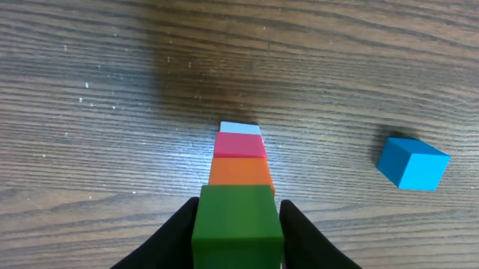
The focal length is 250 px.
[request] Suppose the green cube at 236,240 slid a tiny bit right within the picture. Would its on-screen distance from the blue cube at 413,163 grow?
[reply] No.
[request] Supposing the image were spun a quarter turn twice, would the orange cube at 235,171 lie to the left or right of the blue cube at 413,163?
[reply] Right.
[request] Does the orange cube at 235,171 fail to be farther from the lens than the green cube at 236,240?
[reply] No.
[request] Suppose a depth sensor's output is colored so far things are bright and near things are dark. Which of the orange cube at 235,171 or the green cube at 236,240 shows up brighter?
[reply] The orange cube.
